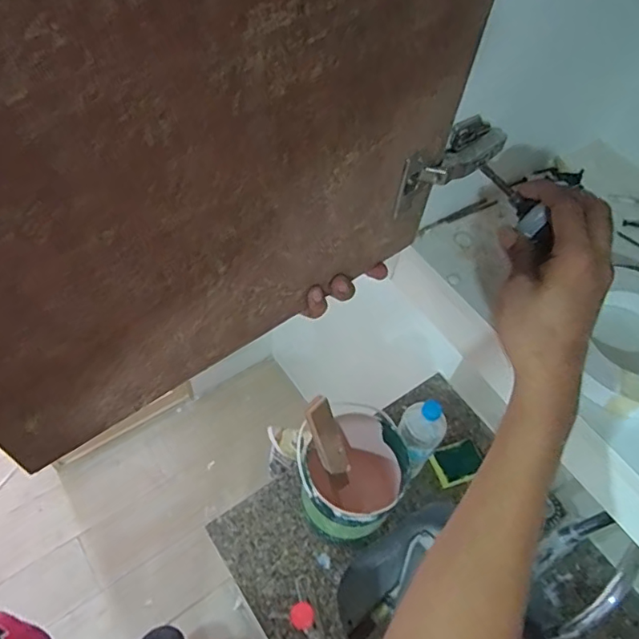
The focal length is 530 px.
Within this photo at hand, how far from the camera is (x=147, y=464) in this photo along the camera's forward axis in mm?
1937

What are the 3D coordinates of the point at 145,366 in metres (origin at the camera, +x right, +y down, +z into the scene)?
(-0.118, 0.032, 0.359)

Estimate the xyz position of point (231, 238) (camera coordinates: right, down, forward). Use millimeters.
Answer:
(-54, -49, 326)

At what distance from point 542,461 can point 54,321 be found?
310 millimetres

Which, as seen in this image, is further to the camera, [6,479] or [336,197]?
[6,479]

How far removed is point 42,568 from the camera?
5.722ft

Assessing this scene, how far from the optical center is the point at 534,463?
0.351 m

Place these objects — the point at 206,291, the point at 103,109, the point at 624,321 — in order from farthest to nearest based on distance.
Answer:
the point at 624,321
the point at 206,291
the point at 103,109

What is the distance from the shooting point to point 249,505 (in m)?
1.003

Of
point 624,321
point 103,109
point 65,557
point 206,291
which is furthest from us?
point 65,557

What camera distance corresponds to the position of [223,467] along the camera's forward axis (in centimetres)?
191.9

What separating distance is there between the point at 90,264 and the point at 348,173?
0.176 m

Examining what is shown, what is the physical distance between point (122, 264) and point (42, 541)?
188.8 cm

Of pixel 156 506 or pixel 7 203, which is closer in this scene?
pixel 7 203

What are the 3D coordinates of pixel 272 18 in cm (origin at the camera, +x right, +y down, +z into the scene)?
(-2.1, -13.3, 23.7)

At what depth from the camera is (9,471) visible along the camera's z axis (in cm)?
182.8

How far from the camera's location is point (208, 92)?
0.242 m

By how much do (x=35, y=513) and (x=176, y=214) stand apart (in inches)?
75.53

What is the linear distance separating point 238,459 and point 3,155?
1824 millimetres

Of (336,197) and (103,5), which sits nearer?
(103,5)

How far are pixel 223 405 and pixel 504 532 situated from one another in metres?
1.774

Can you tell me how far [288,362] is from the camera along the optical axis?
2003 millimetres

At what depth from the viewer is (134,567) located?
1749mm
